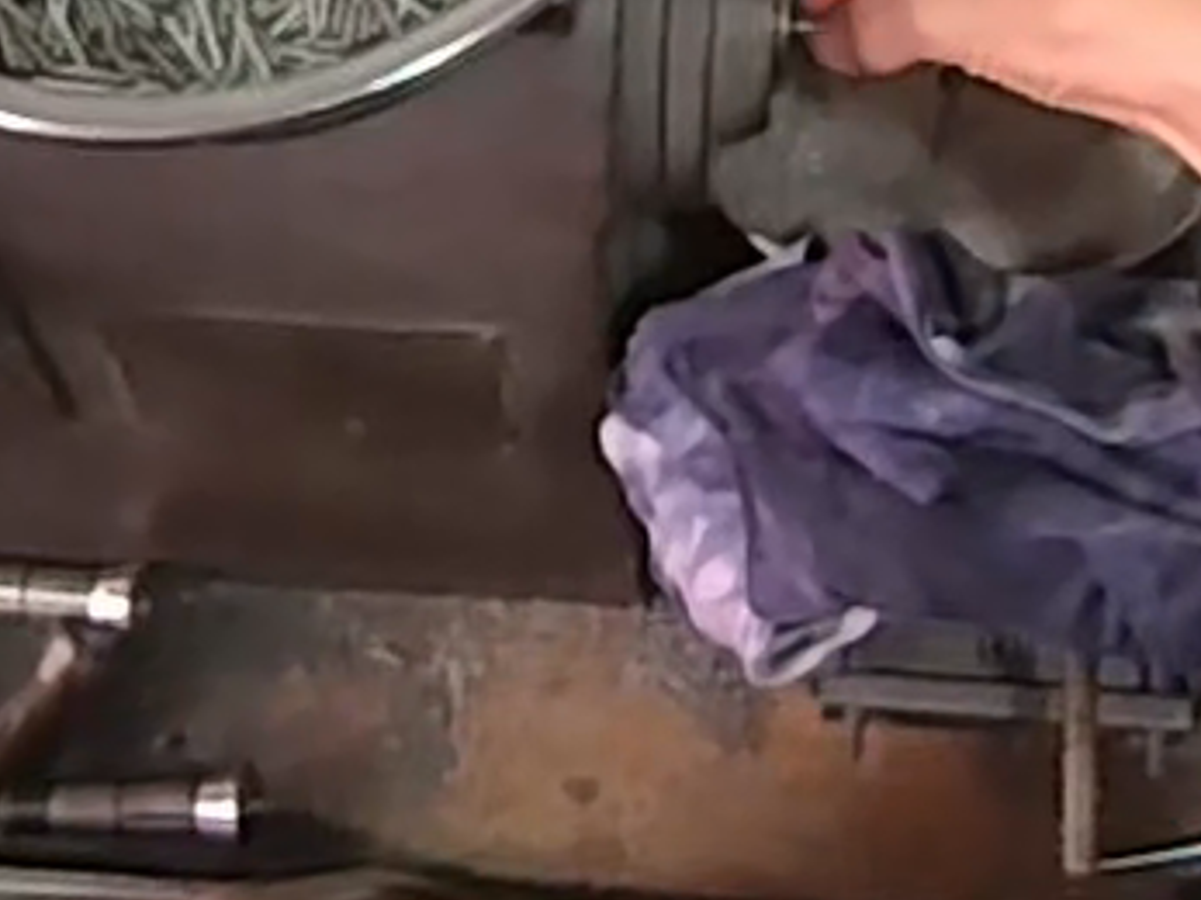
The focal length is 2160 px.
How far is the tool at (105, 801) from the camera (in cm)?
64.6
